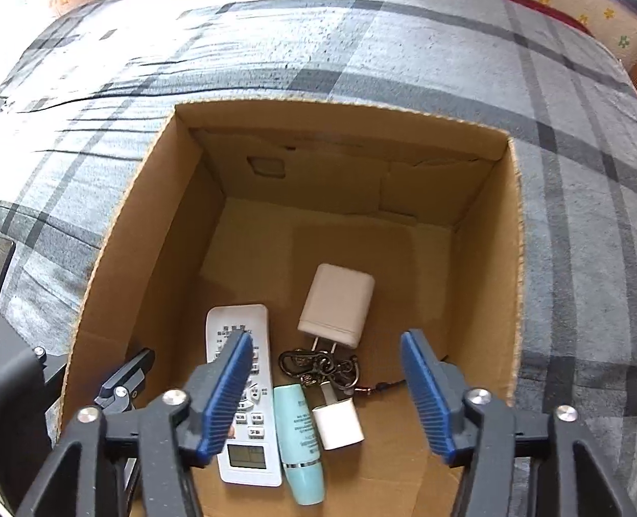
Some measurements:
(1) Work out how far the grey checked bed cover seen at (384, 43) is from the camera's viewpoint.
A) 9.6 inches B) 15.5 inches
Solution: B
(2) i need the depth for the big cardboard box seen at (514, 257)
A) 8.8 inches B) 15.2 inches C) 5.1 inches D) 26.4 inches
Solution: C
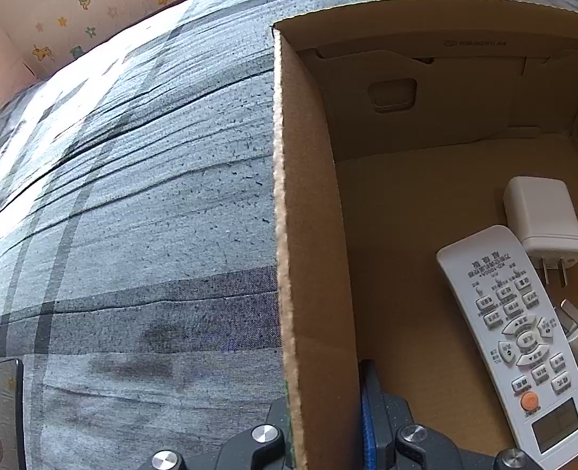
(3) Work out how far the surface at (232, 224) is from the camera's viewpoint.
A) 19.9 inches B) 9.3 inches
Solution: B
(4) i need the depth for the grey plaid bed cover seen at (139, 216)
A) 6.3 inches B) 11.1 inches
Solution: B
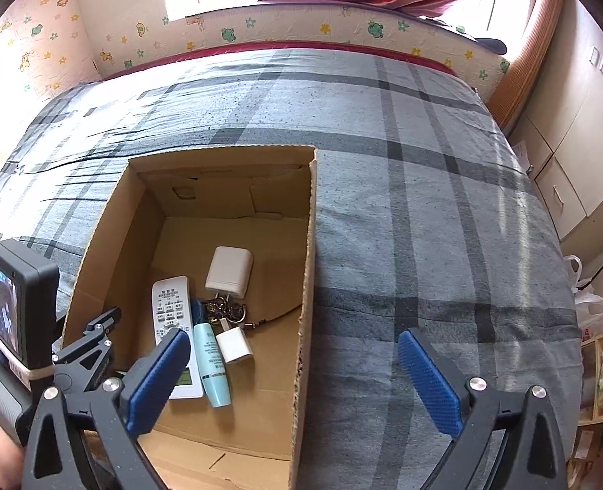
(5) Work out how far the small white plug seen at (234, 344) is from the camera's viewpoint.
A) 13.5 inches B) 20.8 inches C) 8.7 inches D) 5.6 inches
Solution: C
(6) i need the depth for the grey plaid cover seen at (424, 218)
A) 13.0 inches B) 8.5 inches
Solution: A
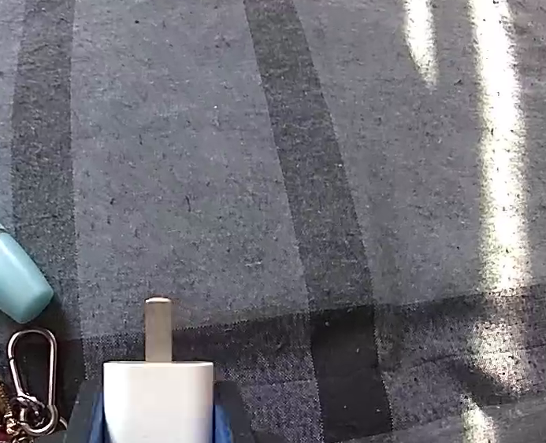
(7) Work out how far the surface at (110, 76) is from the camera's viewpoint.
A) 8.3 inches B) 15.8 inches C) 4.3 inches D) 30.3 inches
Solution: A
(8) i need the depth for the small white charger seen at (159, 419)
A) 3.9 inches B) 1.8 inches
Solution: A
